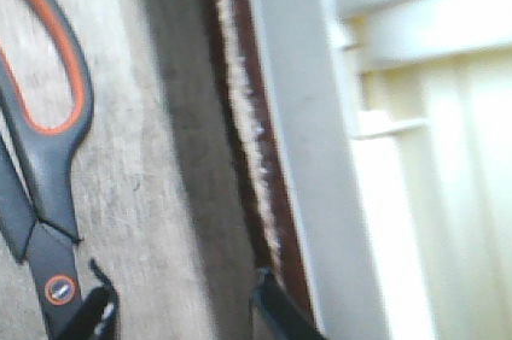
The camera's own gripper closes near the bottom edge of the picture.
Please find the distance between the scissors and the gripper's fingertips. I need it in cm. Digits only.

10.4

